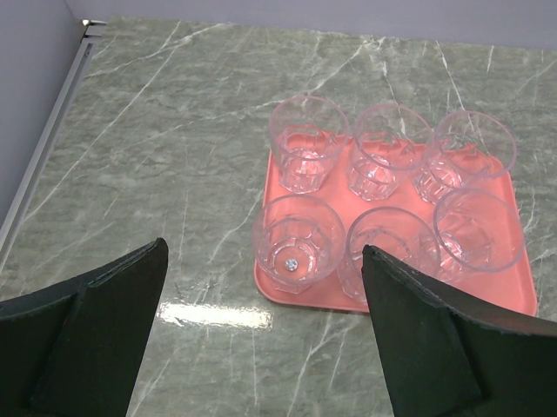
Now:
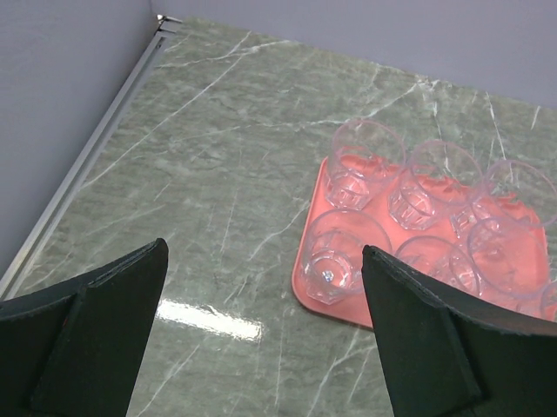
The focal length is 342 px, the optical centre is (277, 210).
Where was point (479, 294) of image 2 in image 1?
[450, 255]
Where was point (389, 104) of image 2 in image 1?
[336, 72]
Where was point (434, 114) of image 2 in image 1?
[384, 74]
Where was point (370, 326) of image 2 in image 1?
[344, 309]
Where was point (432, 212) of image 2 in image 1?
[392, 178]
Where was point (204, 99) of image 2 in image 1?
[140, 102]
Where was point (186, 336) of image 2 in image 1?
[155, 353]
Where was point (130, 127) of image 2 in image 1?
[67, 146]
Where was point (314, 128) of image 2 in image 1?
[260, 112]
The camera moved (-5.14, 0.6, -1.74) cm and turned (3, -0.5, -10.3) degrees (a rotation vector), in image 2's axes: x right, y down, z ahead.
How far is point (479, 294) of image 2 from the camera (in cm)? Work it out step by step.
In image 1: (450, 255)
Lens distortion: small
Corrected for the turn = (450, 255) rotated by (-3, 0.5, 10.3) degrees = (443, 305)
Disparity in x = 443 − 479 = -36 px
Pixels from centre = 443 − 277 = 166 px
Depth = (focal length × move right − pixels from centre × move ahead) ÷ disparity = (342 × (-5.14) − 166 × (-1.74)) ÷ (-36) = (-1757.88 − (-288.84)) ÷ (-36) = -1469.04 ÷ (-36) = 40.8 cm
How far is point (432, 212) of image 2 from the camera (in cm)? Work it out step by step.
In image 1: (392, 178)
Lens distortion: small
Corrected for the turn = (392, 178) rotated by (-3, 0.5, 10.3) degrees = (397, 217)
Disparity in x = 397 − 432 = -35 px
Pixels from centre = 397 − 277 = 120 px
Depth = (focal length × move right − pixels from centre × move ahead) ÷ disparity = (342 × (-5.14) − 120 × (-1.74)) ÷ (-35) = (-1757.88 − (-208.8)) ÷ (-35) = -1549.08 ÷ (-35) = 44.3 cm
